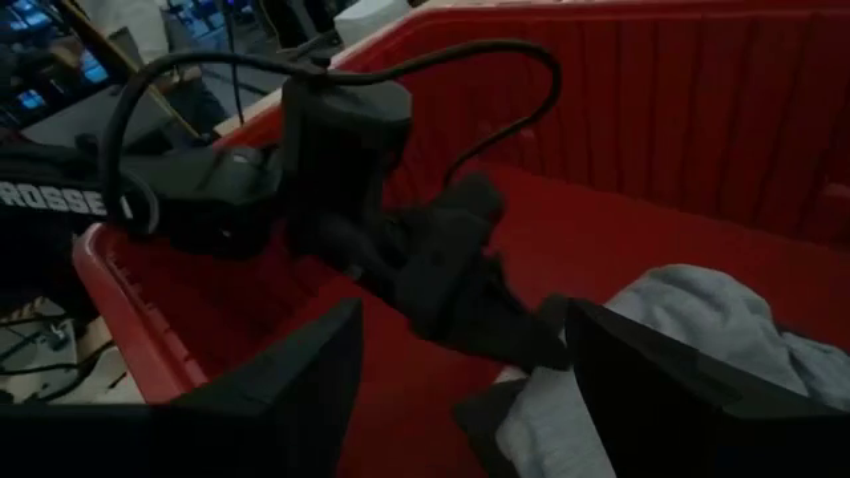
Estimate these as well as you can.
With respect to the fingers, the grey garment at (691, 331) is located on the right.
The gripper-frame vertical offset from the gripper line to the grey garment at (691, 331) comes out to 3.1 inches down.
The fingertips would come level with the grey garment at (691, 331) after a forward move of 4.6 inches.
